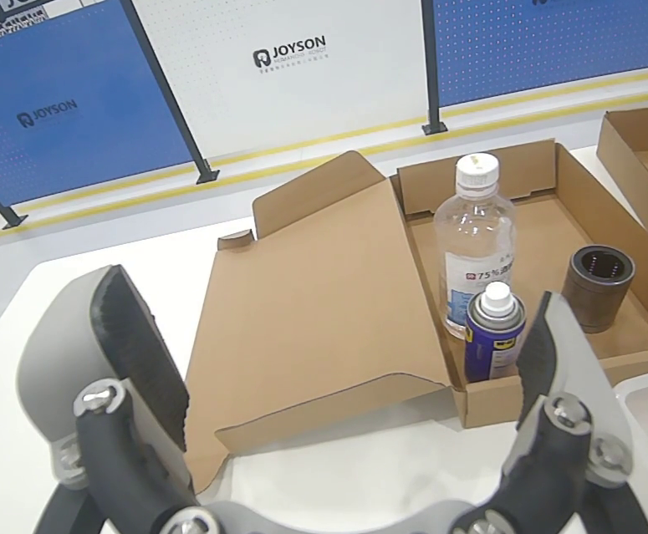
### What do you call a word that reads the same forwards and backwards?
A palindrome

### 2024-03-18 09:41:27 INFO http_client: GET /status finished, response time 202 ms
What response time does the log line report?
202 ms

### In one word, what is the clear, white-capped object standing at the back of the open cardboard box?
Bottle

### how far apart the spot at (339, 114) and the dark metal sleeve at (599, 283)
2.282 m

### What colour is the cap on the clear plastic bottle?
White

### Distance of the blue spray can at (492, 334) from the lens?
0.293 m

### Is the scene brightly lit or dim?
Brightly lit

